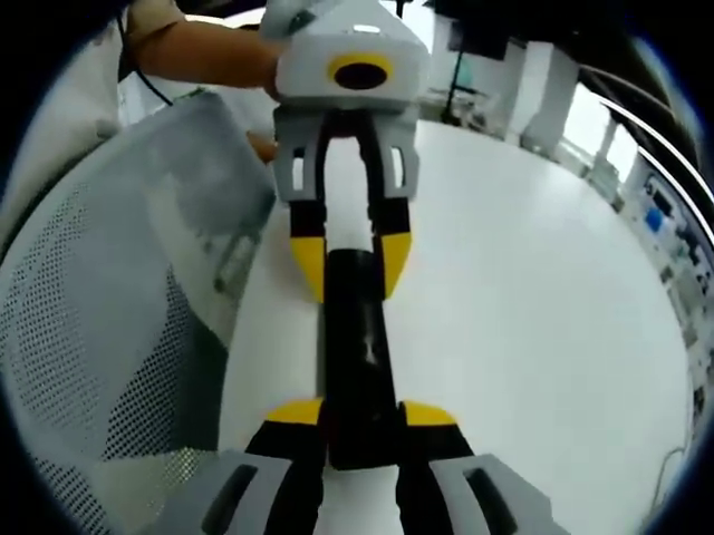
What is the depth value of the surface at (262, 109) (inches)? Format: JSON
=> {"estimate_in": 23.0}
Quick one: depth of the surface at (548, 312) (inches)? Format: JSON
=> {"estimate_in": 6.9}
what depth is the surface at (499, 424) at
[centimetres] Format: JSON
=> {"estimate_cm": 11.8}
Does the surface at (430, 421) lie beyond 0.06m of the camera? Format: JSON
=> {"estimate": true}
